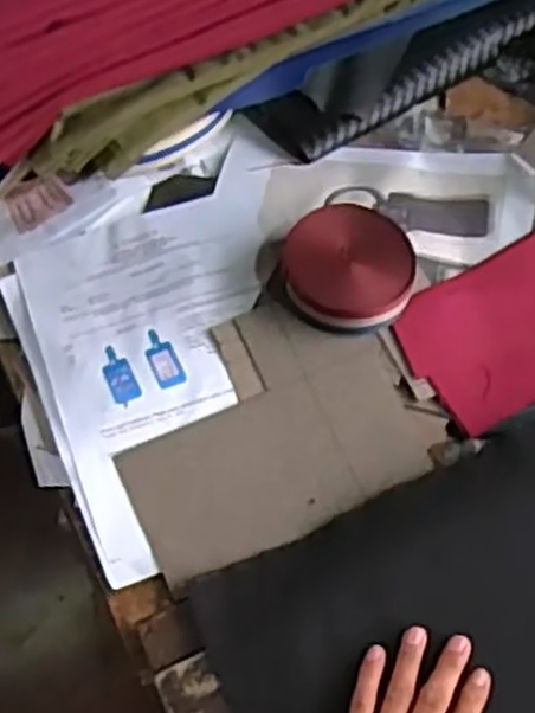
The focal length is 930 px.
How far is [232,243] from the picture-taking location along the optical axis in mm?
822

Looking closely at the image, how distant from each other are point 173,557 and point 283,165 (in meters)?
0.386

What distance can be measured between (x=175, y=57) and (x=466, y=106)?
1.112 ft

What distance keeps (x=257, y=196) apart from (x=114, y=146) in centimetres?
15.1

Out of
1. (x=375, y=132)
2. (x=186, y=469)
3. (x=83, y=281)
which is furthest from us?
(x=375, y=132)

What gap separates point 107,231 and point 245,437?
245 mm

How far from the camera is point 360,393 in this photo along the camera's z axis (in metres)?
0.740

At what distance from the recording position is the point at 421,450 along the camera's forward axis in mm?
722

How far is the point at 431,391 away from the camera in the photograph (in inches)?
29.35

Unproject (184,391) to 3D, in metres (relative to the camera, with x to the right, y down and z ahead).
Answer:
(-0.066, 0.029, 0.736)

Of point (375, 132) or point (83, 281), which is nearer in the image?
point (83, 281)

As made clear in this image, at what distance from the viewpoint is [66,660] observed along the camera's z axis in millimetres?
1515

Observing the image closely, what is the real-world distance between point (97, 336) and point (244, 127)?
28.2 cm

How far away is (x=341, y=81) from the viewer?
905mm

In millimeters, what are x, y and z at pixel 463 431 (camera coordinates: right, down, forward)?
(155, 60, 735)

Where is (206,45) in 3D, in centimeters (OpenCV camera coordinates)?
(-4.8, -24.1, 75.0)

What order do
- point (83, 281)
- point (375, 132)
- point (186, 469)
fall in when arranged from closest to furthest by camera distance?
1. point (186, 469)
2. point (83, 281)
3. point (375, 132)

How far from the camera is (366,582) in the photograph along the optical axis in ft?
2.161

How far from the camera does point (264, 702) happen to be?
60.5 centimetres

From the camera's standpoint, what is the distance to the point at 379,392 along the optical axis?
2.429 ft

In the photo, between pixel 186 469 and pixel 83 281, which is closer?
pixel 186 469

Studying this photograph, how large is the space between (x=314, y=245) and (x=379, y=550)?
25.2 centimetres

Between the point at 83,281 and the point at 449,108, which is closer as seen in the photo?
the point at 83,281
